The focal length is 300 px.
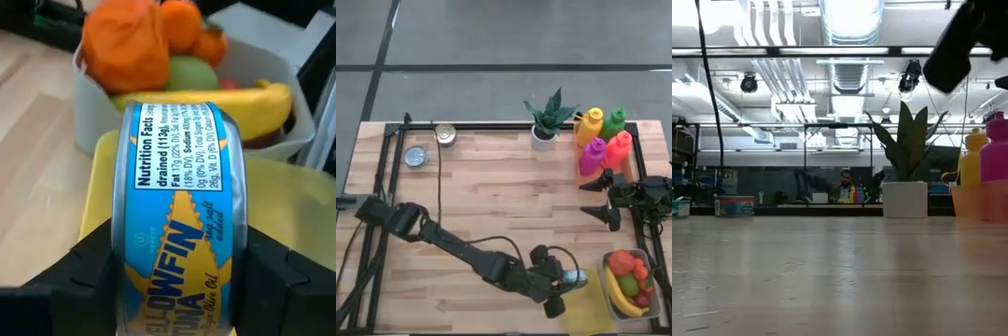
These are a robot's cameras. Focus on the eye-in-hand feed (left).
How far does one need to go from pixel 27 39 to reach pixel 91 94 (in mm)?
210

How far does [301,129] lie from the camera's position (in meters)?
0.26

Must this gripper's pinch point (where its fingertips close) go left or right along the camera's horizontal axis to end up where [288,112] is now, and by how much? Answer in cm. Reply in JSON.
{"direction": "right", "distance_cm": 10.2}

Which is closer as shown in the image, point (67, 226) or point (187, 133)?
point (187, 133)

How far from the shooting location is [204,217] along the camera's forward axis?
0.249 feet

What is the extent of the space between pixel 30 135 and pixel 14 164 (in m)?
0.04

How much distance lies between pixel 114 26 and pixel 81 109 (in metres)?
0.07

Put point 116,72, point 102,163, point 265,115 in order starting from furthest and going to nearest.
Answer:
point 265,115, point 116,72, point 102,163

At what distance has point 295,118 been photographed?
0.27 m

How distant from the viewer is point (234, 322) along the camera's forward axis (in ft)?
0.27

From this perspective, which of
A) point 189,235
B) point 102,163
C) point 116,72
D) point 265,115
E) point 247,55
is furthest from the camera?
point 247,55

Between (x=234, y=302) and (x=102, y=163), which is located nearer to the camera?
(x=234, y=302)

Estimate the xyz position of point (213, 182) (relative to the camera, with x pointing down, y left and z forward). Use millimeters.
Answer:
(4, -11, 78)

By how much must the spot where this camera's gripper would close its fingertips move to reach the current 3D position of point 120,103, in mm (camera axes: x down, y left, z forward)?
(-68, 37, 112)

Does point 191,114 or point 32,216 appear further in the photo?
point 32,216

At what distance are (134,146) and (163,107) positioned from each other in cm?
2.0

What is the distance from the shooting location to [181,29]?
0.24m

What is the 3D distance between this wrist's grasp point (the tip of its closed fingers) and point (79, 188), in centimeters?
15.7

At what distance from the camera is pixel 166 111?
9.3 centimetres

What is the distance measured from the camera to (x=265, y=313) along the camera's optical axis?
0.07 m

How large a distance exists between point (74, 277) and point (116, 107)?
174mm

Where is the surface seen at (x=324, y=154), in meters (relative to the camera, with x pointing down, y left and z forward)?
(-0.012, -0.136, 0.274)

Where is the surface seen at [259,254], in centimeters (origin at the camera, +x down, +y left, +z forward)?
(2.1, -2.2, 7.4)

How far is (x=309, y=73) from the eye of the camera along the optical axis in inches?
12.31

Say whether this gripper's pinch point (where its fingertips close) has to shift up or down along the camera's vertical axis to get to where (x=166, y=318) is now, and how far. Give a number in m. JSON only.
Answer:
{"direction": "down", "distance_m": 0.020}

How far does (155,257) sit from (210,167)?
0.03 m

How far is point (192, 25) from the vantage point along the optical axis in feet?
0.82
